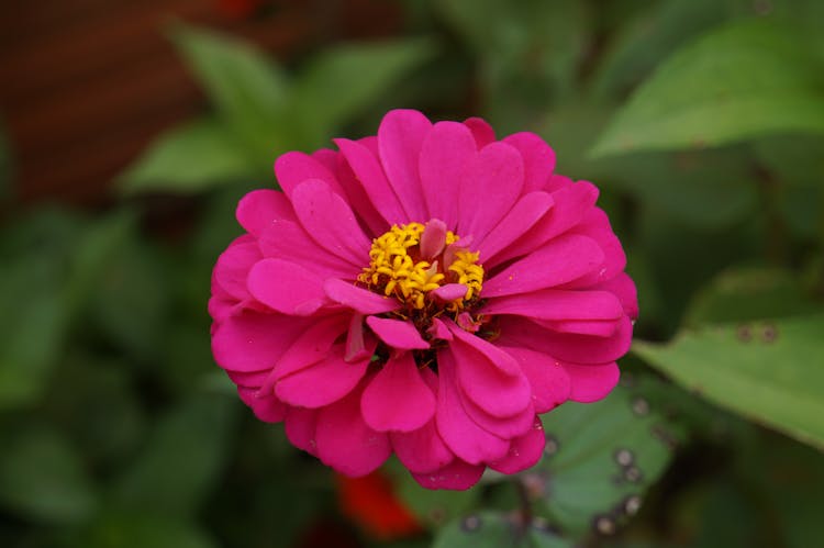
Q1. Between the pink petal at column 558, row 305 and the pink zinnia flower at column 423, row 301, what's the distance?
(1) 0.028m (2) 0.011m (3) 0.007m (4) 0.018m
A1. 1

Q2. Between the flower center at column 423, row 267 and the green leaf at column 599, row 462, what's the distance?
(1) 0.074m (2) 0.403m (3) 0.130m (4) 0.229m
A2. 1

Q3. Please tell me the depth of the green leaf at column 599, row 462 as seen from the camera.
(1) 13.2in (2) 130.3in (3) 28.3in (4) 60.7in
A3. 1

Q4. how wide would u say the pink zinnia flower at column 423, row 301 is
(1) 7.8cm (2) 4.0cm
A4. 1

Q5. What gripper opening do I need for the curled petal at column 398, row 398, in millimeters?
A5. 14mm

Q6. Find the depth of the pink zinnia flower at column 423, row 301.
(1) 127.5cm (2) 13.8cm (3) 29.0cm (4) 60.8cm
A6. 3

